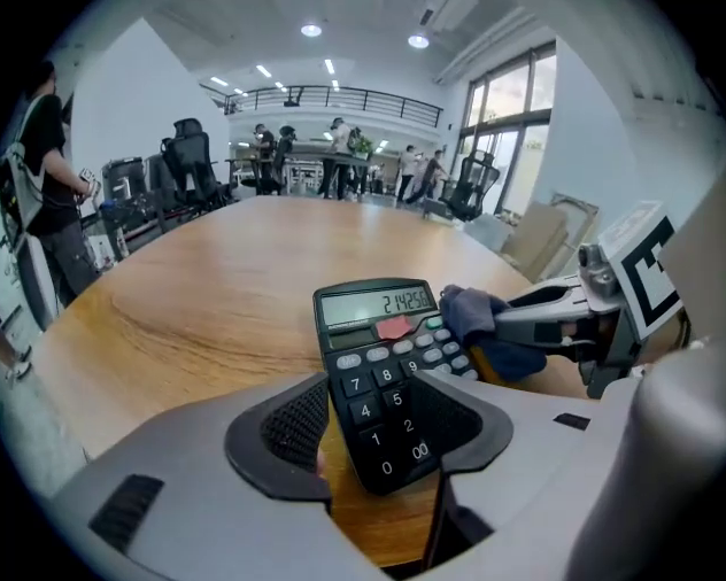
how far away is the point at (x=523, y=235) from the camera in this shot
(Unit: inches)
70.2 in
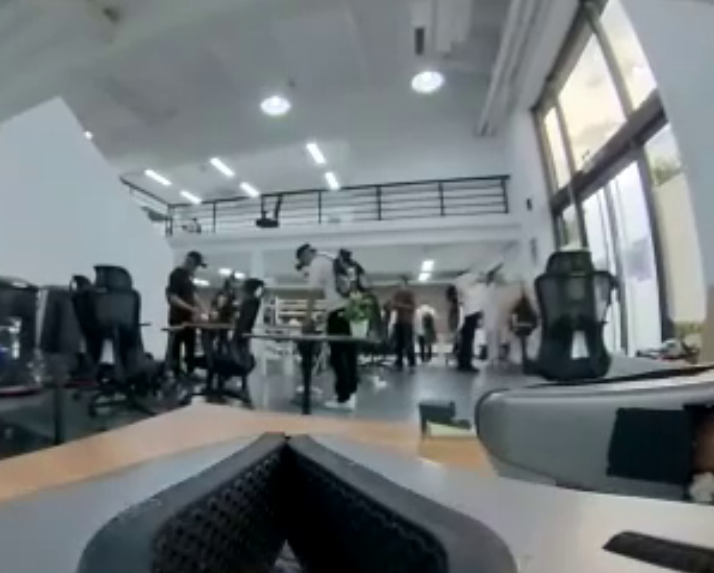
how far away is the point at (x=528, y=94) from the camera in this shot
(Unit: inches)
228.0 in
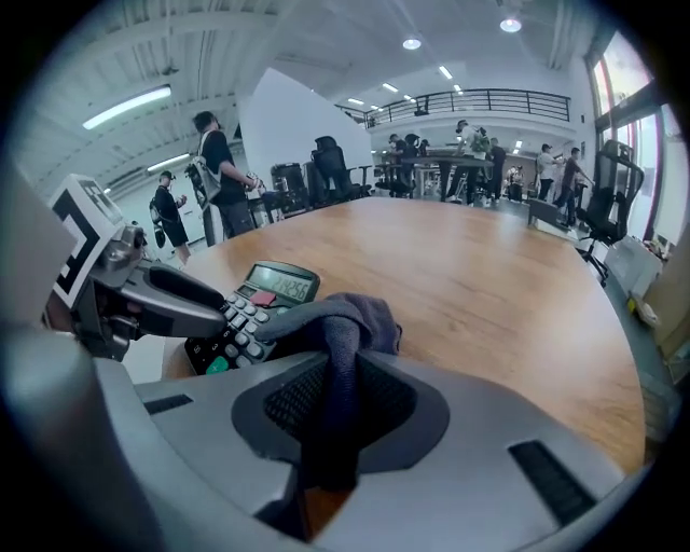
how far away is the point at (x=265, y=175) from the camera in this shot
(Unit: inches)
101.8 in
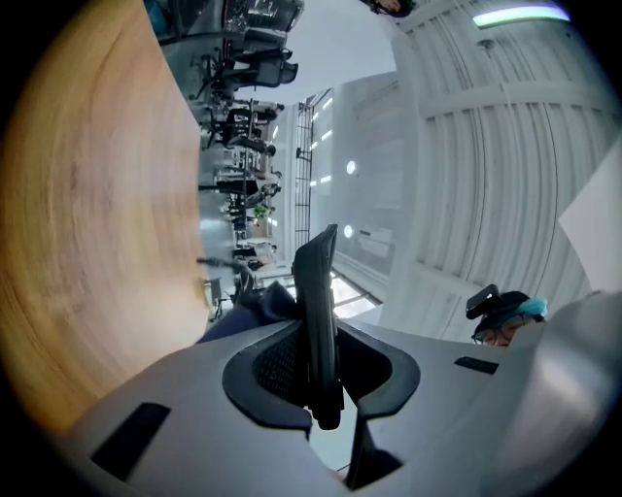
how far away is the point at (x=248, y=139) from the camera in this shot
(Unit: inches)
73.6 in
